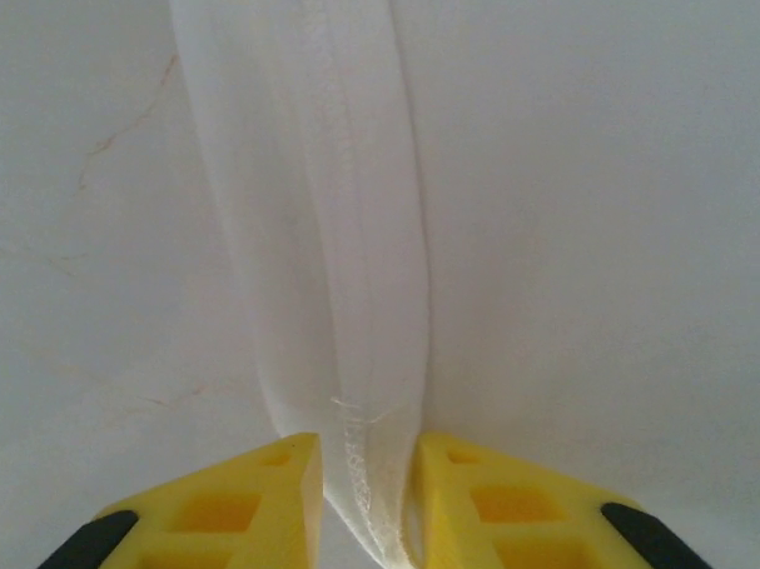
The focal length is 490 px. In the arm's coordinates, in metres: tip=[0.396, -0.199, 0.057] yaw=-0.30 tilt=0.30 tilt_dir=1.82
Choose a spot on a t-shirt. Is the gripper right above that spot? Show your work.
T-shirt: at (347, 225)
Spot straight below the gripper: (381, 411)
Offset right in the picture ≈ -0.008 m
Offset up in the picture ≈ 0.043 m
Picture right, in the arm's axes = (cos(yaw), sin(yaw)) = (cos(-0.30), sin(-0.30)) = (0.955, -0.296)
Picture up, in the arm's axes = (-sin(yaw), cos(yaw)) = (0.296, 0.955)
Move = offset right × picture right + offset up × picture up = -0.008 × (0.955, -0.296) + 0.043 × (0.296, 0.955) = (0.005, 0.043) m
New position = tip + move = (0.396, -0.199) + (0.005, 0.043) = (0.401, -0.156) m
Distance to move = √(0.005² + 0.043²) = 0.043 m
Lined up (within 0.02 m)? 0.043 ≥ 0.02, so no
